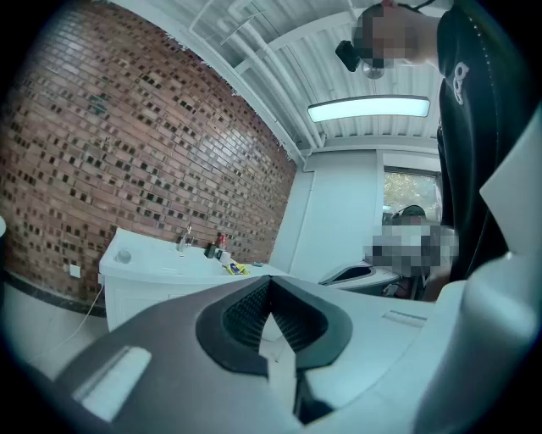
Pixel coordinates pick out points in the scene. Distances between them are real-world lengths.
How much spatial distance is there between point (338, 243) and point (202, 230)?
5.131 ft

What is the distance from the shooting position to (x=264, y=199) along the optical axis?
1.712 meters

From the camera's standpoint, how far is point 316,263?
157.9 cm

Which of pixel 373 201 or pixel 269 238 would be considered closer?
pixel 373 201

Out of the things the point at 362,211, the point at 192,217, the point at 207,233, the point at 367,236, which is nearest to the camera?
the point at 192,217

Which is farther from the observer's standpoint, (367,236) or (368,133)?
(368,133)

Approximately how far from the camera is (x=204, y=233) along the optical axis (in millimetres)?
1121

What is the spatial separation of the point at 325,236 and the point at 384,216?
0.805 m

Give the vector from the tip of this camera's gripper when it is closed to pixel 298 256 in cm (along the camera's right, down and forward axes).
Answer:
(37.1, 54.1, 162.6)

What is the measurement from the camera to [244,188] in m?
1.417

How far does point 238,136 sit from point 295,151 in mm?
1200

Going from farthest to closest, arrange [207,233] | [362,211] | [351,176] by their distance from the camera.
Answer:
[351,176], [362,211], [207,233]

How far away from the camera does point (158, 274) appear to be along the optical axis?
1.583 ft

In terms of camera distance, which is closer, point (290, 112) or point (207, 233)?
point (207, 233)

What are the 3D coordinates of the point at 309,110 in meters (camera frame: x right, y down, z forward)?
(0.411, -1.128, 1.138)

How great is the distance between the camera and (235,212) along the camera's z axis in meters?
1.373

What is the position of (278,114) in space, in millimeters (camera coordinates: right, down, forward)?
(104, -1583, 1735)

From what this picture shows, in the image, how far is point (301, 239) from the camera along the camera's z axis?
1794 millimetres

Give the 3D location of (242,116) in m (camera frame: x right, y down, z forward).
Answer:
(-0.328, -1.109, 1.227)

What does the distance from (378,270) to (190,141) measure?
1.310 meters

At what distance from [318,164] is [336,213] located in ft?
3.073

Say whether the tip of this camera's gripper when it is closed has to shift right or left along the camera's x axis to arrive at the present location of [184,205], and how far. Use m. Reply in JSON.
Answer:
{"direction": "left", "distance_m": 0.736}

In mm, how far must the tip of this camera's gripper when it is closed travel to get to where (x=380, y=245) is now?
173

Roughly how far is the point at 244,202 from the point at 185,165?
0.727 meters

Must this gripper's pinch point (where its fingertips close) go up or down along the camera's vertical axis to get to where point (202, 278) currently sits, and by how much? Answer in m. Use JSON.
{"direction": "down", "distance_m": 0.331}

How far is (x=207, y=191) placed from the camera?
1087mm

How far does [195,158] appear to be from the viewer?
3.113 feet
